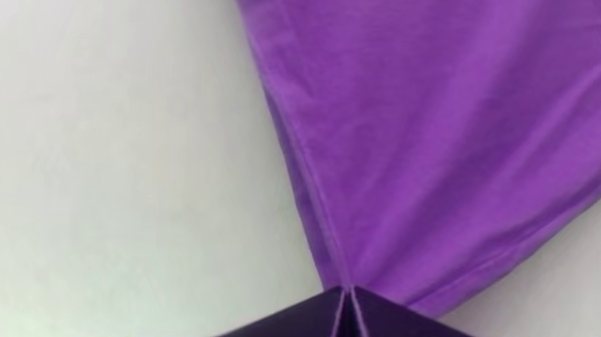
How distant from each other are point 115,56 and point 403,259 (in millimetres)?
181

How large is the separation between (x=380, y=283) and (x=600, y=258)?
0.162m

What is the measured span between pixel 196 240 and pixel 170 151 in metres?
0.045

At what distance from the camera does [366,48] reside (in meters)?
0.150

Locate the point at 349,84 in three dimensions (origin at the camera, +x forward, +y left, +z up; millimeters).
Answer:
(149, -21, 38)

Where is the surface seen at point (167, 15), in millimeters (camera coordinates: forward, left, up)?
(162, 73, 82)

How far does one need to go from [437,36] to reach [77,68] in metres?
0.194

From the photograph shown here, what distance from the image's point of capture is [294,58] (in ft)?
0.490

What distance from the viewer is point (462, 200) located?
0.150m

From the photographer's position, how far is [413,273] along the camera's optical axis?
0.145 metres

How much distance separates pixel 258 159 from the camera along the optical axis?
0.159 m

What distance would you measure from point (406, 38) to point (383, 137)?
0.051 metres

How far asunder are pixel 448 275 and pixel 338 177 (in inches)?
2.76

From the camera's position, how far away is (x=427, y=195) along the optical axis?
0.146 m

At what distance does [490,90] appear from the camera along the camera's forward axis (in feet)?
0.487

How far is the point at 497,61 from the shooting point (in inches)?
5.86

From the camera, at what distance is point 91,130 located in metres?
0.161

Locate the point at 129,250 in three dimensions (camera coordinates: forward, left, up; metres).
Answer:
(0.159, 0.090, -0.040)
